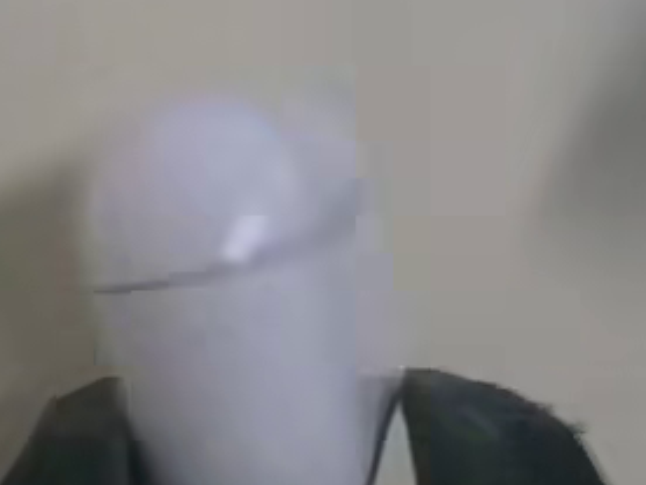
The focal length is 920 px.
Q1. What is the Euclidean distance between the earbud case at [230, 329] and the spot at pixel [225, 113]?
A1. About 0.024 meters.

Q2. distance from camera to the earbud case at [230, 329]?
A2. Estimated at 0.072 meters.

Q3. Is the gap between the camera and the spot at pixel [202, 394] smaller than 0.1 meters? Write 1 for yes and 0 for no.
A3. 1

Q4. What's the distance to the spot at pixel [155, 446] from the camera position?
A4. Approximately 0.077 meters.

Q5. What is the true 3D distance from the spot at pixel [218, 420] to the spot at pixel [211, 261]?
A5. Around 0.013 meters, point to point.

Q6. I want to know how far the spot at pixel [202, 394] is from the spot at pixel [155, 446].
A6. Looks like 0.008 meters.

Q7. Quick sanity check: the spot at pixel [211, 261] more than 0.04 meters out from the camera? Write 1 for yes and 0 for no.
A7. 1

